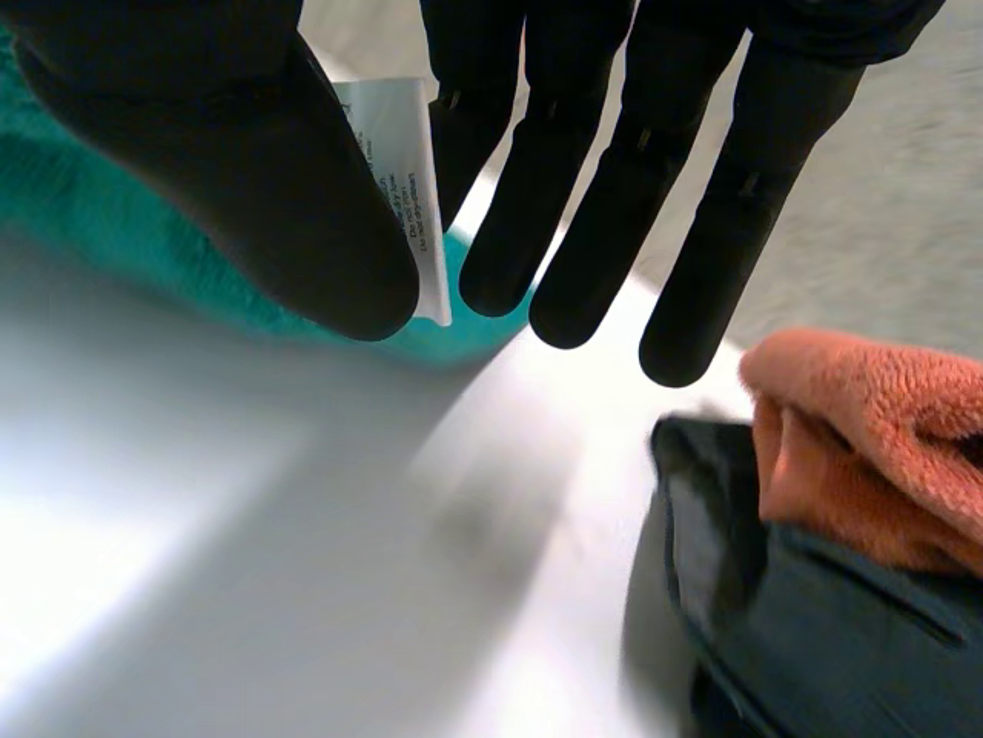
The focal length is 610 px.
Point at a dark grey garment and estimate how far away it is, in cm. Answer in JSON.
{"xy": [824, 644], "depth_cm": 16.1}
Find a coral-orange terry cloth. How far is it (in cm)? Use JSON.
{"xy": [868, 426], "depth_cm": 16.4}
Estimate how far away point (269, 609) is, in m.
0.170
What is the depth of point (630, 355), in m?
0.427
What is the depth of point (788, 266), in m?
0.555
